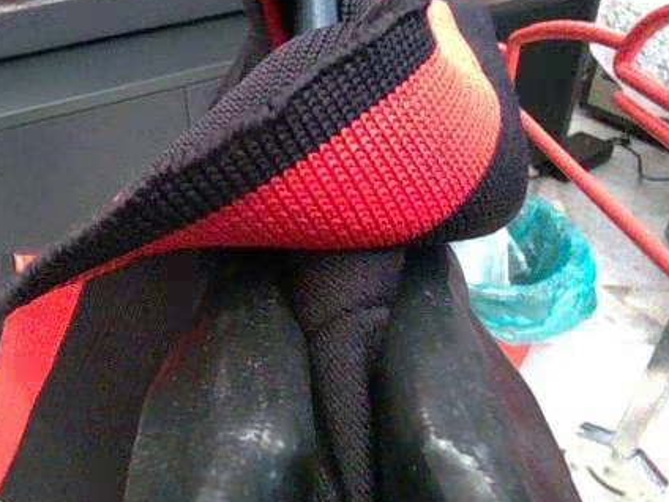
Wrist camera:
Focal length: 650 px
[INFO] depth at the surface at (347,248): 0.070 meters.
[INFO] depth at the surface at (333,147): 0.062 meters.
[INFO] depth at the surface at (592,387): 0.957 meters.
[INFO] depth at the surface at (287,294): 0.072 meters.
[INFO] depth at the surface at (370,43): 0.063 meters.
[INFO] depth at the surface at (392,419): 0.062 meters.
